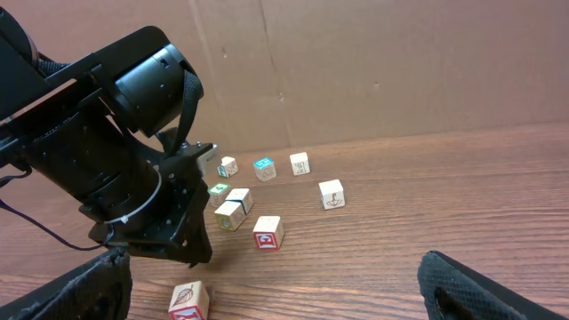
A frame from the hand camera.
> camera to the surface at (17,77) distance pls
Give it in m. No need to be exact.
In this image, the depth of the surface at (17,77) is roughly 0.16 meters.
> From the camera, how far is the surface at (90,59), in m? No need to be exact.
From the lens, the surface at (90,59) is about 0.19 meters away.
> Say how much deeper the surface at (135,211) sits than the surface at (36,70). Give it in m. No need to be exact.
The depth of the surface at (135,211) minus the depth of the surface at (36,70) comes out to 0.05 meters.
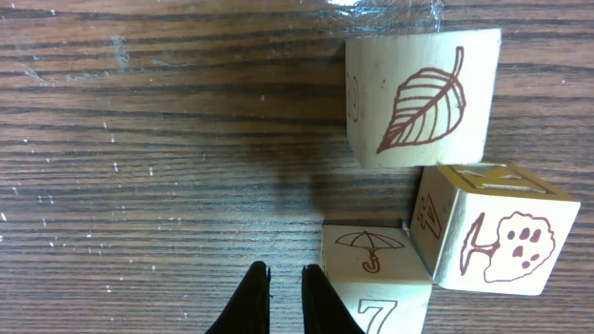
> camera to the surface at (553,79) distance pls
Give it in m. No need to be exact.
In this image, the depth of the surface at (553,79) is roughly 0.09 meters.
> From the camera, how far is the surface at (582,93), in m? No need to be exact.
From the lens, the surface at (582,93) is about 0.10 meters away.
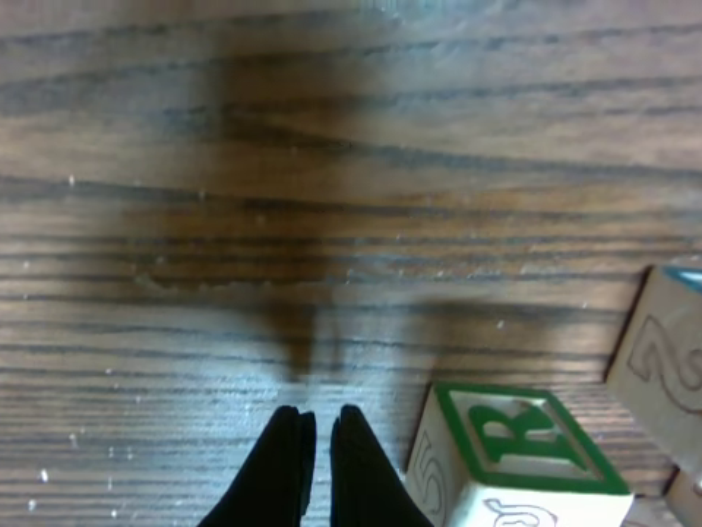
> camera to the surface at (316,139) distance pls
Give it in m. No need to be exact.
In this image, the depth of the surface at (316,139) is roughly 0.09 meters.
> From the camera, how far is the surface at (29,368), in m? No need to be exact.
From the lens, the surface at (29,368) is about 0.10 meters away.
